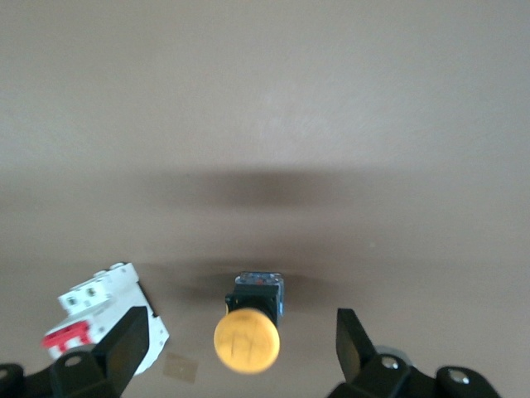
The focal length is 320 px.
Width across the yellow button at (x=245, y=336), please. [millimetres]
Roughly 38 millimetres.
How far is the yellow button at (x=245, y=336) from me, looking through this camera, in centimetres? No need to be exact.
Roughly 18 centimetres.
